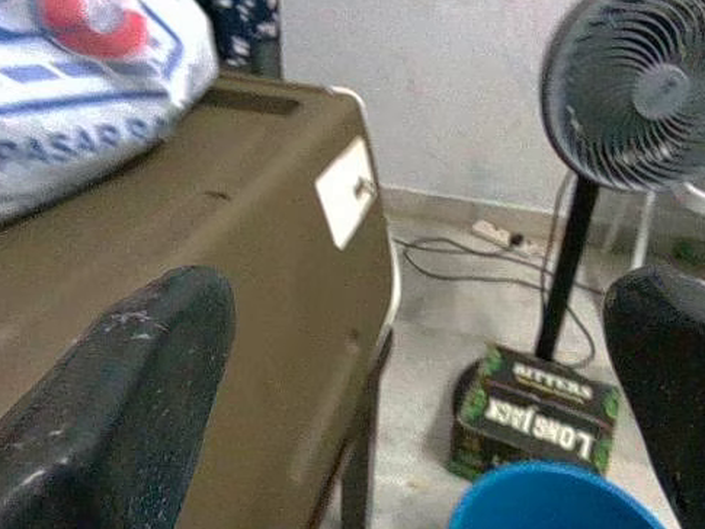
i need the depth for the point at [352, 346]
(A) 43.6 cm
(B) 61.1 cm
A
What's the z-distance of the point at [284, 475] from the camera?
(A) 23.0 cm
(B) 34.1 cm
B
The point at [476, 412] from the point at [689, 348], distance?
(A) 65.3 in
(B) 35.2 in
B
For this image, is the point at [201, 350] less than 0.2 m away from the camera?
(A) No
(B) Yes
B
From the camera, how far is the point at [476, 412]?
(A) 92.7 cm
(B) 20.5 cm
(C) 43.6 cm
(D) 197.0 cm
A
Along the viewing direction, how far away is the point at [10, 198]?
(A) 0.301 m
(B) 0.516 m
A
